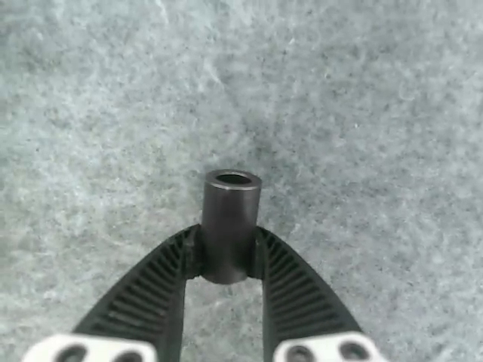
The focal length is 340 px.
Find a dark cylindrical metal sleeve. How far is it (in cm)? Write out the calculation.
Pixel: (232, 190)
Endpoints: (223, 284), (234, 170)
Size in the image = √((234 - 223)² + (284 - 170)²) = 115 px
True size ≈ 4.0 cm
Depth = focal length × true size / size in the image = 340 × 4.0 / 115 = 11.8 cm
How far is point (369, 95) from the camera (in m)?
0.137
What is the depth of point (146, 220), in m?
0.139
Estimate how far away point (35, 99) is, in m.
0.132
